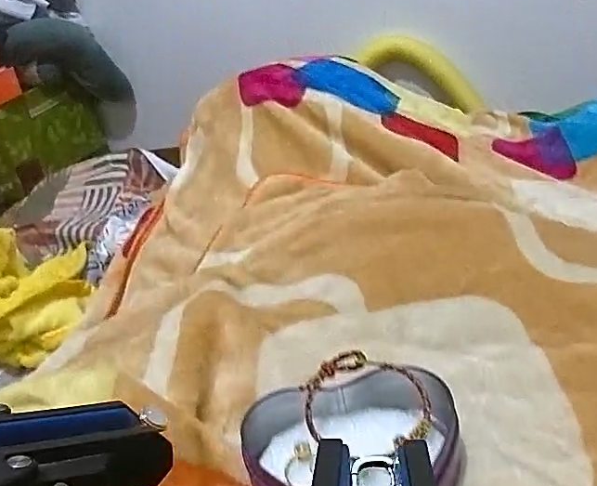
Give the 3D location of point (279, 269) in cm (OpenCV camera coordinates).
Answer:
(-1.4, 1.9, 42.2)

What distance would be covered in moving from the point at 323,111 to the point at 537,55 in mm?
917

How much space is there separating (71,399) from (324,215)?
0.239 metres

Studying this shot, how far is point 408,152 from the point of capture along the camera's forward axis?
2.077 feet

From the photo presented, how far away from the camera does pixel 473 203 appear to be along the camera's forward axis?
16.67 inches

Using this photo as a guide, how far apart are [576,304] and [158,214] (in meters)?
0.550

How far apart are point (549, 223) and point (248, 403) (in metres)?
0.258

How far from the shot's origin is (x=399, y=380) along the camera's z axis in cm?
27.2

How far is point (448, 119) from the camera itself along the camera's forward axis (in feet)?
2.654

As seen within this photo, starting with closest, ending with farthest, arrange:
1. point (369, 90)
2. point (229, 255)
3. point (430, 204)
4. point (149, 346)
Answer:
point (149, 346) < point (430, 204) < point (229, 255) < point (369, 90)

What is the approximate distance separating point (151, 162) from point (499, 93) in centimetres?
90.4

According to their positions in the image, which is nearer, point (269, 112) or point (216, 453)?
point (216, 453)

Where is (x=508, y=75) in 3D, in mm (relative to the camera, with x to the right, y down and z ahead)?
(535, -451, 1392)

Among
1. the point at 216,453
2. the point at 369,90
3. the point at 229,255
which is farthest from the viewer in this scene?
the point at 369,90

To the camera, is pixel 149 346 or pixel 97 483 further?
pixel 149 346

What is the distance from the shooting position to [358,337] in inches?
13.75

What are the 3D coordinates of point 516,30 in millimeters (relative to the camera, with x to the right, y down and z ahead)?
(537, -559, 1324)

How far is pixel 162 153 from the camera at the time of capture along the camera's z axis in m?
1.153

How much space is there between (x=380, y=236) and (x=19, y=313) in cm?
43.0

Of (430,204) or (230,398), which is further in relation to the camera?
(430,204)

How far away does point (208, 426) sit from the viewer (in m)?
0.291

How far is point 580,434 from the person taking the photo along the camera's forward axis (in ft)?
0.797

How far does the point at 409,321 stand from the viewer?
0.347m
